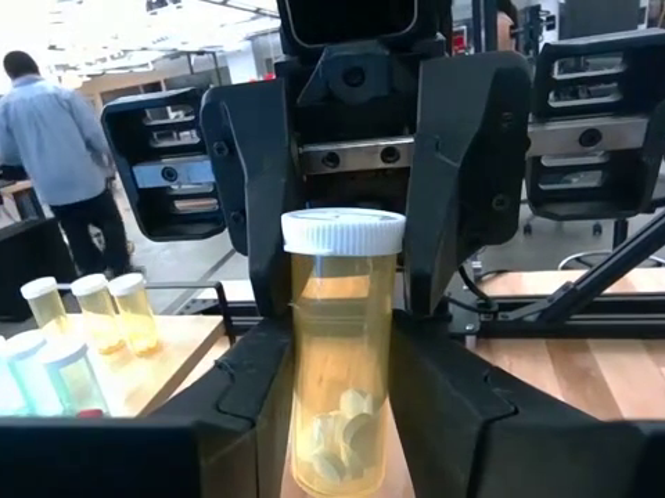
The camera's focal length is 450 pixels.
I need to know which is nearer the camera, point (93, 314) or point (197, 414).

Point (197, 414).

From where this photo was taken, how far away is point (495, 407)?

About 6.3 centimeters.

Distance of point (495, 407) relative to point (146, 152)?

About 15.7 centimeters.

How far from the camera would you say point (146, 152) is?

About 17.3 centimeters.

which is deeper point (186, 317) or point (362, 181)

Point (186, 317).

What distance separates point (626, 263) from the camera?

About 48.5 centimeters.

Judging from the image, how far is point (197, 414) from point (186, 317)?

About 35.5 centimeters.

